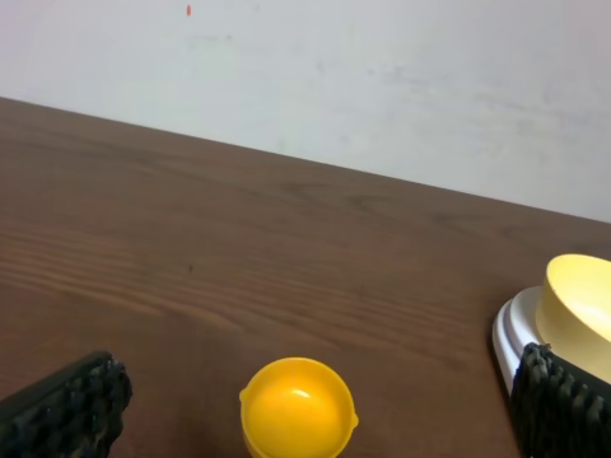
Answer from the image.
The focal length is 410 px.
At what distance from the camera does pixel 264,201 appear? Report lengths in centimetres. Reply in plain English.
The depth of pixel 264,201 is 48.4 cm.

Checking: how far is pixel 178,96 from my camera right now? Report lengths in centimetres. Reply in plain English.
Pixel 178,96 lies at roughly 58.2 cm from the camera.

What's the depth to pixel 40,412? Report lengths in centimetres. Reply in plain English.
The camera depth at pixel 40,412 is 7.1 cm.

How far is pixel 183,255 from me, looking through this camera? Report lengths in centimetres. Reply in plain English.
Measured from the camera, pixel 183,255 is 37.9 cm away.

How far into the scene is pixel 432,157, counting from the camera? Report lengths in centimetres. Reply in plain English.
Pixel 432,157 is at a depth of 59.5 cm.

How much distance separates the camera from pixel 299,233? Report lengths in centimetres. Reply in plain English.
The range from the camera to pixel 299,233 is 44.2 cm.

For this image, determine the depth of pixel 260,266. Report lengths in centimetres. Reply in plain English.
The distance from the camera to pixel 260,266 comes out to 38.5 cm.

